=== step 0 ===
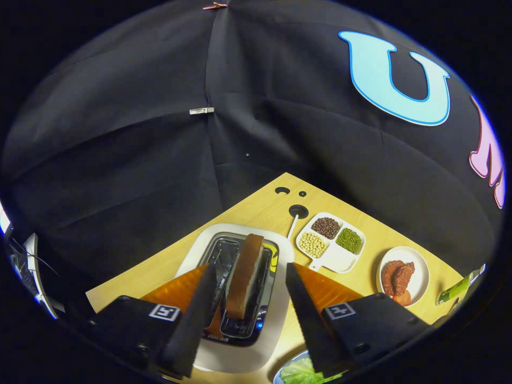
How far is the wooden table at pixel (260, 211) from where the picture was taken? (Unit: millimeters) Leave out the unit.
460

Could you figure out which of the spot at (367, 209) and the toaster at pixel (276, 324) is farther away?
spot at (367, 209)

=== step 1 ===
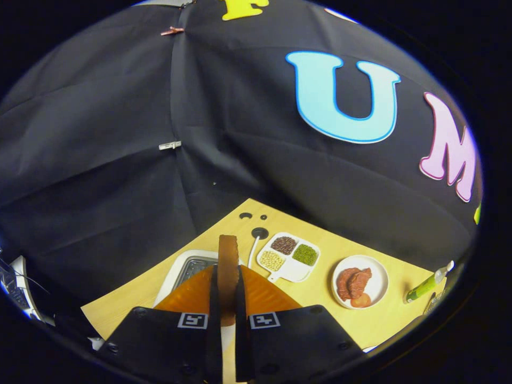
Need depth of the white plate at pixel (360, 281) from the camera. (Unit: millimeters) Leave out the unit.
353

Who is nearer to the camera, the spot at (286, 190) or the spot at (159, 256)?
spot at (286, 190)

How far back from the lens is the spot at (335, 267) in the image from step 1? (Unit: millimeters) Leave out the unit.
434

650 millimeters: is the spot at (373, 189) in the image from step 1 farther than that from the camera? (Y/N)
N

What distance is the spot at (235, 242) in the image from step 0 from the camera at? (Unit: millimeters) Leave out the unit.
198

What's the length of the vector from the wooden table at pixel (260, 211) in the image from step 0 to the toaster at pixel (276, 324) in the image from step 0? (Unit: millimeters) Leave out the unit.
356

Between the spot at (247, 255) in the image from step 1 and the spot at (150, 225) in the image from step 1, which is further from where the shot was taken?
spot at (150, 225) in the image from step 1

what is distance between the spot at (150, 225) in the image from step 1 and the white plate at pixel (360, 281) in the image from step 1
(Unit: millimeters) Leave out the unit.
888

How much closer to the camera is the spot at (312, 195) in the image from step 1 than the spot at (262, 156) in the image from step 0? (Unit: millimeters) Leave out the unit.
121

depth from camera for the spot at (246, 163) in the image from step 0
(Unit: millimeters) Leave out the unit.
795

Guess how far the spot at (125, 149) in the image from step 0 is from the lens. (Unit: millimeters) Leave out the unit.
463

